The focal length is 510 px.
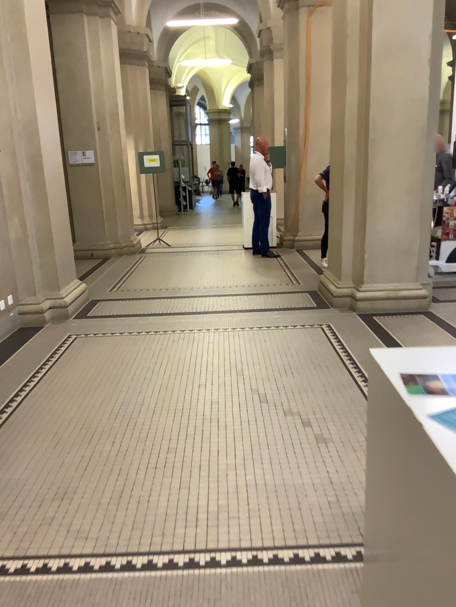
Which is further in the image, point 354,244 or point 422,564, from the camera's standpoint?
point 354,244

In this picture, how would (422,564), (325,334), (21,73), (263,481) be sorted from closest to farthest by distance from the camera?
1. (422,564)
2. (263,481)
3. (325,334)
4. (21,73)

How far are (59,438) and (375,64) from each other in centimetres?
405

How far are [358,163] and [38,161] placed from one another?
10.0ft

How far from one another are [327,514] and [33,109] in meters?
4.37

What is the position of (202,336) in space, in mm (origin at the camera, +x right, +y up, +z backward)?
(-223, -355, -4492)

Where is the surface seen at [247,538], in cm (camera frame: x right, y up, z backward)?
(8, -97, -203)

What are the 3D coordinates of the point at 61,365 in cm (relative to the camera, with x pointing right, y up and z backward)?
(-128, -53, -392)

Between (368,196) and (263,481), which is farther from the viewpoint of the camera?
(368,196)

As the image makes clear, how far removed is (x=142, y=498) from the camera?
90.4 inches

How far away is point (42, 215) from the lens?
497 cm

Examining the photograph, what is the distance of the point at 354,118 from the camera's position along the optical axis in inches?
186

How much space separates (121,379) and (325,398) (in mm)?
1445

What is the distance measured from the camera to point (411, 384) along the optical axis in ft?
3.42

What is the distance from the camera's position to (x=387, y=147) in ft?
15.3

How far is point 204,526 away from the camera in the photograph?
2098 mm

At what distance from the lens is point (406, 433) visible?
97 cm

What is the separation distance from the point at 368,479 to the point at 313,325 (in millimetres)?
3462

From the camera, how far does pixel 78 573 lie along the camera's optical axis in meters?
1.86

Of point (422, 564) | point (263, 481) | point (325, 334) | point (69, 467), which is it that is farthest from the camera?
point (325, 334)

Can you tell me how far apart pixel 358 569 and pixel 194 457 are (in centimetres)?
102

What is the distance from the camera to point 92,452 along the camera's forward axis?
2.68 m

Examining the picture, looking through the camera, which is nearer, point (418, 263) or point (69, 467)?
point (69, 467)
